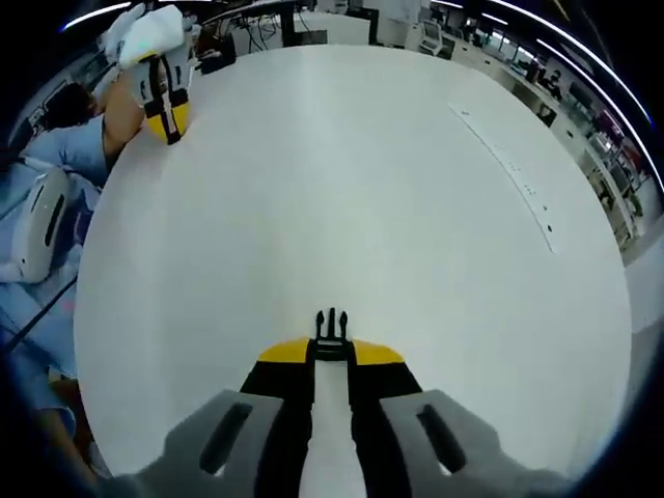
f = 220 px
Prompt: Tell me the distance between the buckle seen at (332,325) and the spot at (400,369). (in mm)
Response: 60 millimetres

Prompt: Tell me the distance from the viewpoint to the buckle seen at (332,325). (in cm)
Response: 12.7 centimetres

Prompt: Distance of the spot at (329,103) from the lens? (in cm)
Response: 24.2 centimetres

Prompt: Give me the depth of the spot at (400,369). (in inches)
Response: 2.9 inches

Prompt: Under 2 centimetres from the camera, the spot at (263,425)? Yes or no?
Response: No

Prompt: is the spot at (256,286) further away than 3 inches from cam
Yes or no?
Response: Yes

